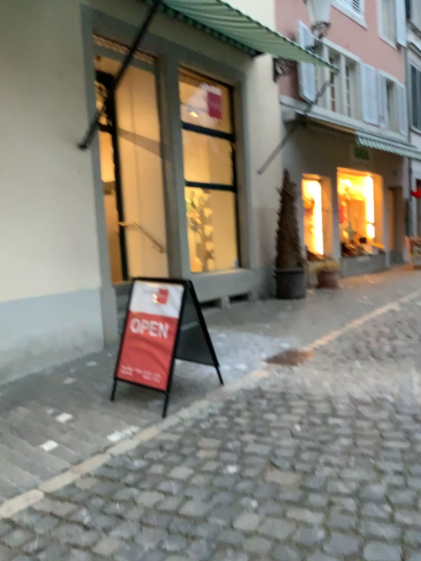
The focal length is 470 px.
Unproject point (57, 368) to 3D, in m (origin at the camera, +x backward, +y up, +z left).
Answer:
(-4.63, -0.93, 1.51)

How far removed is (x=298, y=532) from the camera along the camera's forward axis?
6.58 ft

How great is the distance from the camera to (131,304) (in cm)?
393

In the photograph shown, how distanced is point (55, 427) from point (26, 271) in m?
1.86

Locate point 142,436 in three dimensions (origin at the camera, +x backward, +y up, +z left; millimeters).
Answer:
(-3219, -1112, 461)

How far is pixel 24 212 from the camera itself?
15.3 feet

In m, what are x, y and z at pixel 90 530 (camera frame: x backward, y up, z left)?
(-2.23, -1.22, 0.57)

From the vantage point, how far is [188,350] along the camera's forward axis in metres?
4.05

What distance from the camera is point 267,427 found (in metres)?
3.15

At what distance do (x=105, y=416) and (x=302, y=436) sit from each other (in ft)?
5.01

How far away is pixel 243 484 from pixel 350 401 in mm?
1305

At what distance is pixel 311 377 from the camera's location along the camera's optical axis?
13.4 ft

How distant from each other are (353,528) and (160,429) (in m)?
1.63

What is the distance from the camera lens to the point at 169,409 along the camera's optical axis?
3.67 metres

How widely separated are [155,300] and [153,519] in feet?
5.98

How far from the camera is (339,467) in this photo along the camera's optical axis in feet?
8.19

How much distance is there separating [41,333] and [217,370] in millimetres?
1878

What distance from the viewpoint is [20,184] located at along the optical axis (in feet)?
15.2
